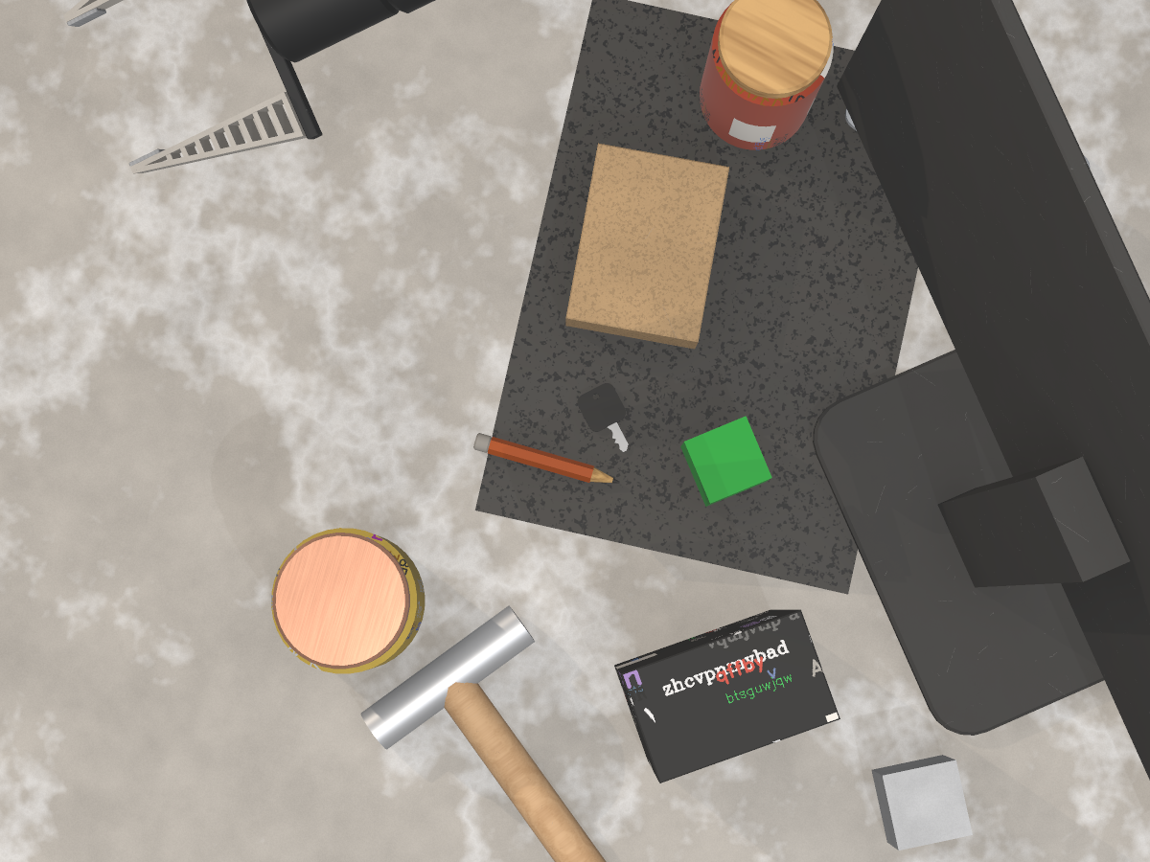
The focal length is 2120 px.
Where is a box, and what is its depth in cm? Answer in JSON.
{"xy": [726, 692], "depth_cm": 111.9}
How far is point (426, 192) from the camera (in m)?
1.313
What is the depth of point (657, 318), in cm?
127.1
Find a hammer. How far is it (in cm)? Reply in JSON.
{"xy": [485, 729], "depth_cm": 126.0}
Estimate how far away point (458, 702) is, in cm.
126.1
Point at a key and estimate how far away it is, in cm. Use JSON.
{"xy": [604, 412], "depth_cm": 129.8}
